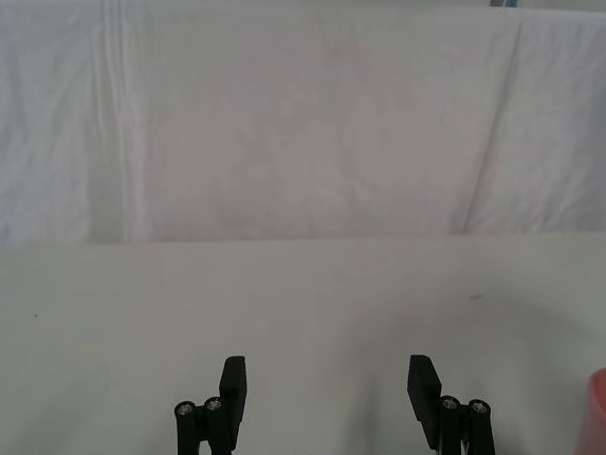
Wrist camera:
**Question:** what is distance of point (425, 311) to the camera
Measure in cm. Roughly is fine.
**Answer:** Point (425, 311) is at a depth of 44 centimeters.

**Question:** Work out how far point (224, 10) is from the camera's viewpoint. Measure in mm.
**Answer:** Point (224, 10) sits 486 millimeters from the camera.

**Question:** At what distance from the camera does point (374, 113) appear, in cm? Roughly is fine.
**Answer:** The estimated depth of point (374, 113) from the camera is 57 centimeters.

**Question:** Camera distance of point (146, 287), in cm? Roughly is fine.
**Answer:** Point (146, 287) is at a depth of 47 centimeters.

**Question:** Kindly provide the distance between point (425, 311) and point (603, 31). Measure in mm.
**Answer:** Between point (425, 311) and point (603, 31), the distance is 466 millimeters.

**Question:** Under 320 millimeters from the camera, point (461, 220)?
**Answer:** no

